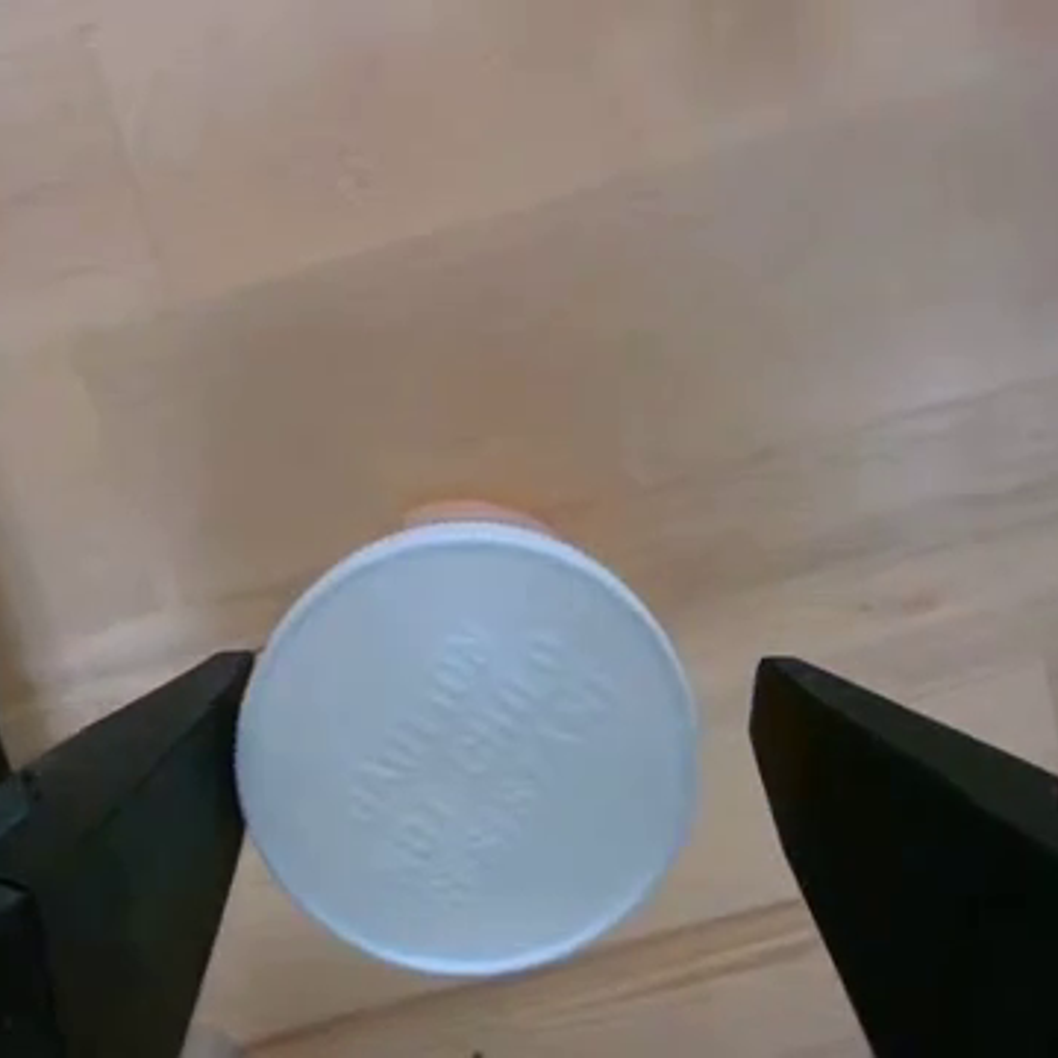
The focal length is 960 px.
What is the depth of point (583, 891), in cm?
9.2
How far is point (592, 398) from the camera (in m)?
0.161
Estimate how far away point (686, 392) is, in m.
0.161
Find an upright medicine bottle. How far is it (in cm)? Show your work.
Pixel: (465, 747)
Endpoints: (280, 625), (659, 877)
Apparent size = √((659 − 280)² + (877 − 625)²) = 455 px
Physical size ≈ 4.4 cm
Distance = focal length × physical size ÷ apparent size = 960 × 4.4 ÷ 455 = 9.3 cm
